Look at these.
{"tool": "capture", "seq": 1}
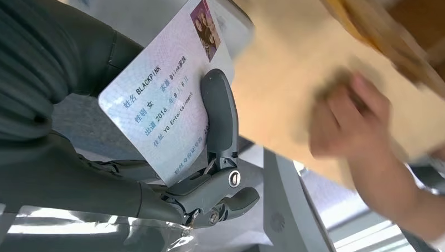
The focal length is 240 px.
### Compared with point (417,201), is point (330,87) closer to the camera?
Yes

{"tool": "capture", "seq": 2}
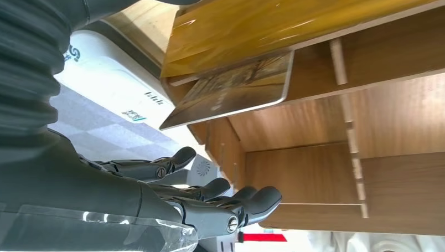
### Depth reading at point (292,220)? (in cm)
23 cm

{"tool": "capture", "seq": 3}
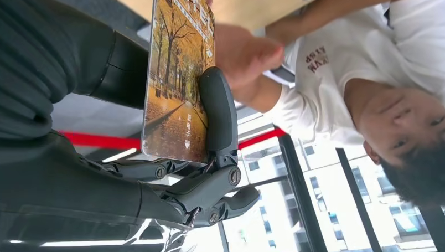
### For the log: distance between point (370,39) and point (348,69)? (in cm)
9 cm

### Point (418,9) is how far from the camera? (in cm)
51 cm

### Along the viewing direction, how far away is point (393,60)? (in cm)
59 cm

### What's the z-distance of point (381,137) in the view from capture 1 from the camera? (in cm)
29 cm

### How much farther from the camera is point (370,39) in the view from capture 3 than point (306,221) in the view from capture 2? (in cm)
42 cm

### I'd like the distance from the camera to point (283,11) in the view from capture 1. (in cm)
23 cm

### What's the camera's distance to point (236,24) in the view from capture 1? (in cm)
19 cm

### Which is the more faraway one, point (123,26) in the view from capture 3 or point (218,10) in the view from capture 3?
Point (123,26) in the view from capture 3

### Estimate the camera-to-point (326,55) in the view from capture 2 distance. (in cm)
14 cm

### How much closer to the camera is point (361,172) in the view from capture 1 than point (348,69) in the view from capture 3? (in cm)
29 cm

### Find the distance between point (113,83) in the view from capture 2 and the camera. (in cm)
23 cm

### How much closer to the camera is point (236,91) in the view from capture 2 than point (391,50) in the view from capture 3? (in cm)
50 cm

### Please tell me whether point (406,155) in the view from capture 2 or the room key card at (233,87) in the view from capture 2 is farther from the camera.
Point (406,155) in the view from capture 2

